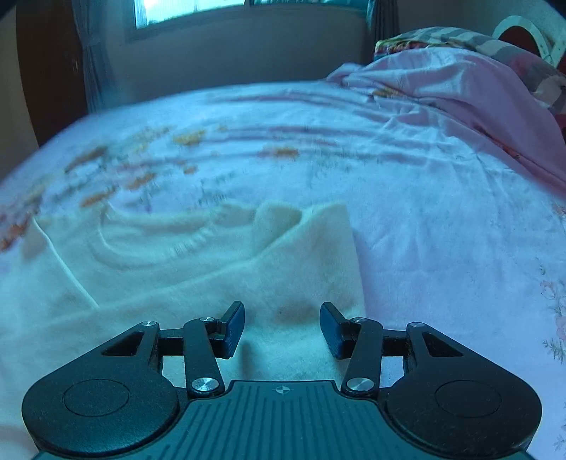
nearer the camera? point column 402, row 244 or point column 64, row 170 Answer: point column 402, row 244
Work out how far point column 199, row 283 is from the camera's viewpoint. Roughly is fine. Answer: around 191mm
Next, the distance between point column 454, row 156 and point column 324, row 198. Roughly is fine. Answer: around 267mm
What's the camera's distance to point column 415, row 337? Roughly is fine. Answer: around 77mm
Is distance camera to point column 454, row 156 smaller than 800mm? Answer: yep
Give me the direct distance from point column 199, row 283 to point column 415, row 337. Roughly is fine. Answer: around 157mm
